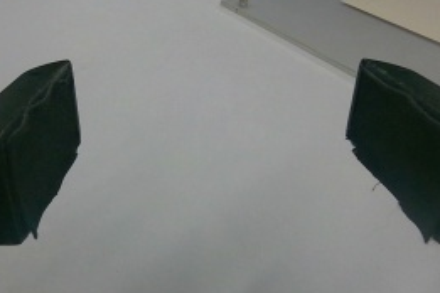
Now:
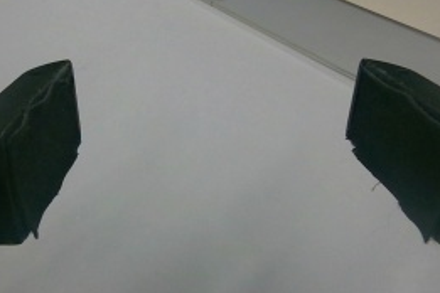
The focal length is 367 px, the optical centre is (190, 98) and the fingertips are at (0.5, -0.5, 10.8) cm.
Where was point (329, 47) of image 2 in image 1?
[352, 57]
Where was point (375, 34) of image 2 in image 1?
[396, 45]
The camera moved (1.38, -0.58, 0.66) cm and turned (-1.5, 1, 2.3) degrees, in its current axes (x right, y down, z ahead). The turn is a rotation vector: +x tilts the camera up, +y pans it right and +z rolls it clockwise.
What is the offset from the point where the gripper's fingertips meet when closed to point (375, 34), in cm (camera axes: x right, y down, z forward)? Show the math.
In image 1: (396, 45)
Lens distortion: small, but there's too little parallax to triangulate reliably
Depth ≈ 28.2 cm
Right of the camera = (x − centre x) × depth ÷ focal length = (375 − 190) × 28.2 ÷ 367 = 14.2 cm
Down from the camera = (y − centre y) × depth ÷ focal length = (34 − 98) × 28.2 ÷ 367 = -4.9 cm
From the fingertips = (right, down, depth) − fingertips = (14.2, -4.9, 28.2) − (0.5, -0.5, 10.8) = (13.7, -4.4, 17.4) cm
If I closed now, would that point be between the fingertips? no
